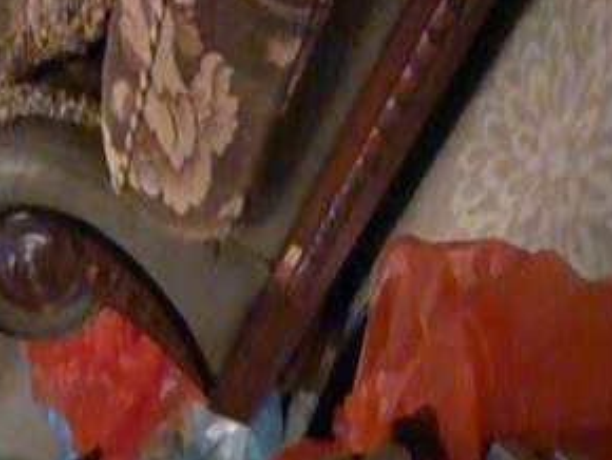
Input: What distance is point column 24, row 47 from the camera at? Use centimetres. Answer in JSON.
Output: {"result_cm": 95.0}
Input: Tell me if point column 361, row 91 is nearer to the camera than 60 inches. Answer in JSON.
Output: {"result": true}
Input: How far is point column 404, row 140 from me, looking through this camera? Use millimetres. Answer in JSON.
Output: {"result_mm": 899}
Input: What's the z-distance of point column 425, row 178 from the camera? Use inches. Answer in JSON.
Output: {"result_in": 40.1}
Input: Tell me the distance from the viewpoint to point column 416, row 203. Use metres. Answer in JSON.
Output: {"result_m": 1.017}
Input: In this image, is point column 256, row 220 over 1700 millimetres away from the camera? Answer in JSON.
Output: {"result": false}
